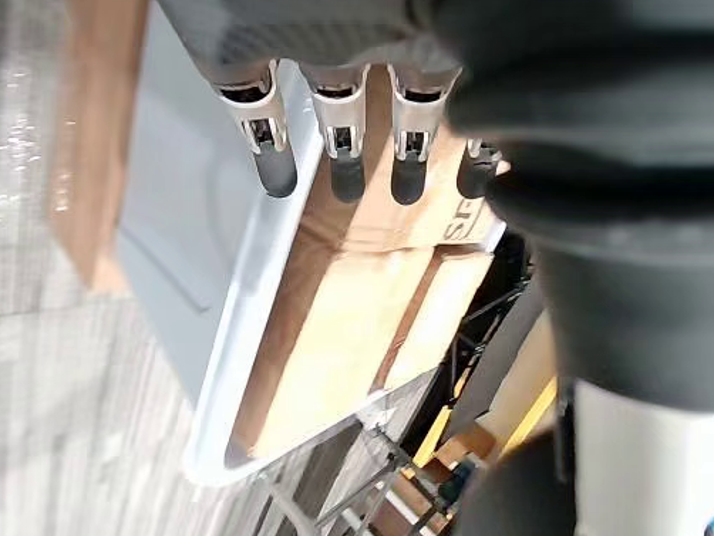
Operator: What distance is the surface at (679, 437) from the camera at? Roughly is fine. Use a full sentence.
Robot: Judging by eye, the surface at (679, 437) is 61 mm from the camera.
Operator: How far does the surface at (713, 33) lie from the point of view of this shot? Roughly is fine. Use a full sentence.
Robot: The photo places the surface at (713, 33) at a depth of 46 mm.
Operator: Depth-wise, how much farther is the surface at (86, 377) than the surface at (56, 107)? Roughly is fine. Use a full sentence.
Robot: The depth offset of the surface at (86, 377) relative to the surface at (56, 107) is 296 mm.
